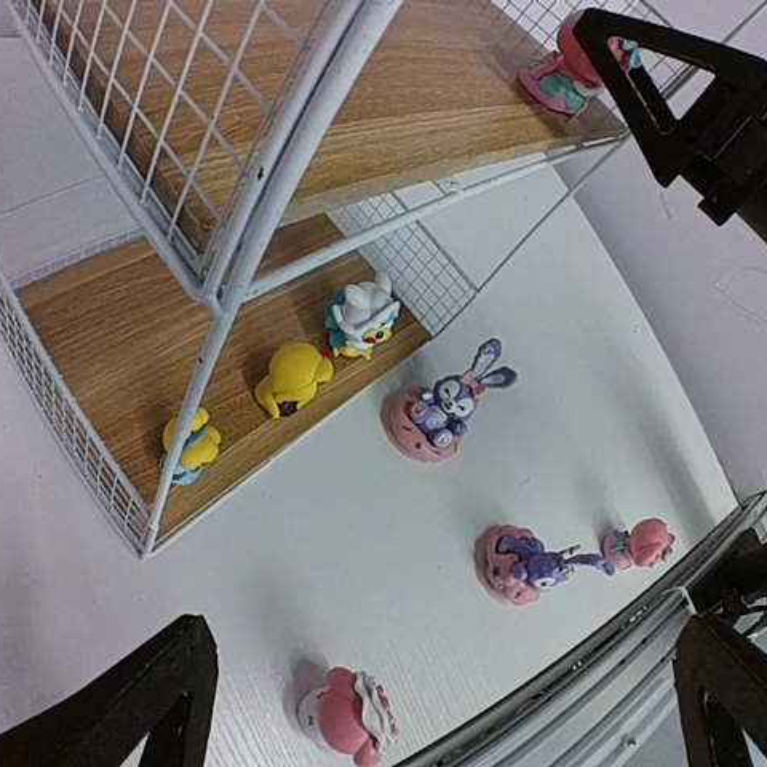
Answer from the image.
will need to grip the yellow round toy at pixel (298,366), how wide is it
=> roughly 0.034 m
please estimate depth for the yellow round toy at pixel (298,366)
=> roughly 0.317 m
